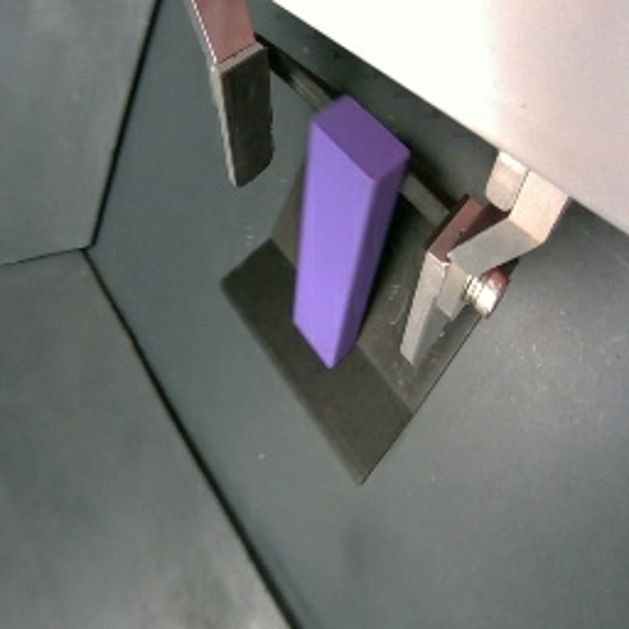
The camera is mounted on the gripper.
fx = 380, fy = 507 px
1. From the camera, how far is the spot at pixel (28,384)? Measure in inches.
13.0 in
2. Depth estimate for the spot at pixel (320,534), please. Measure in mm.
251 mm
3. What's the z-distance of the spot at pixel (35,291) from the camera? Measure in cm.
36.2 cm
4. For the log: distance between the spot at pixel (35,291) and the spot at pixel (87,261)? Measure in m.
0.050 m
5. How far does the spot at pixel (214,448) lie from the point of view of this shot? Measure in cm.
30.1 cm
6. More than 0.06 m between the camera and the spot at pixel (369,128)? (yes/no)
yes
